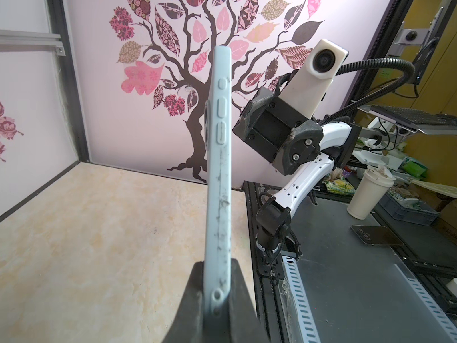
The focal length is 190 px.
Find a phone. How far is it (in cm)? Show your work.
Position in the image: (216, 287)
Edge pixels: (216, 322), (218, 46)
Size in pixels = sqrt((218 - 216)**2 + (322 - 46)**2) = 276 px
Physical size ~ 10.7 cm
Depth = focal length * physical size / size in pixels = 190 * 10.7 / 276 = 7.4 cm
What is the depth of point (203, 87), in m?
0.716
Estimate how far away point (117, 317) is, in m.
0.391
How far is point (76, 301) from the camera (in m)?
0.404
